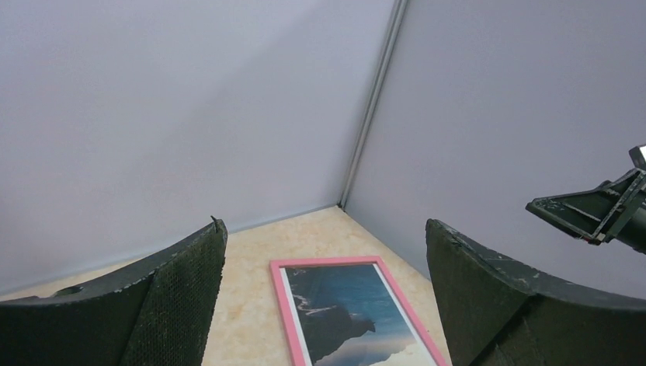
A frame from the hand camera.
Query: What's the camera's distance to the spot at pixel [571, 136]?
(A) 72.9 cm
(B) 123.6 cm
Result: A
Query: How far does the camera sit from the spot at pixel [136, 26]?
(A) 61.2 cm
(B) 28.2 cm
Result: A
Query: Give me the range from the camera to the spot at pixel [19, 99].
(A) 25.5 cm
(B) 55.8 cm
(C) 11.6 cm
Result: B
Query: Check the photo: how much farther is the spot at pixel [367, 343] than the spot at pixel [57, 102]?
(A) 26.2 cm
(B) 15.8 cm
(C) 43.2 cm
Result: B
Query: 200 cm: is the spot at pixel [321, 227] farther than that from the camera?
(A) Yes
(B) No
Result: B
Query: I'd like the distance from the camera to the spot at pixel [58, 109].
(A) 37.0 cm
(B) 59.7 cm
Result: B
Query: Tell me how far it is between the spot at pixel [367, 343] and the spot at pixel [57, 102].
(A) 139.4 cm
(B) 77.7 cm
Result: B
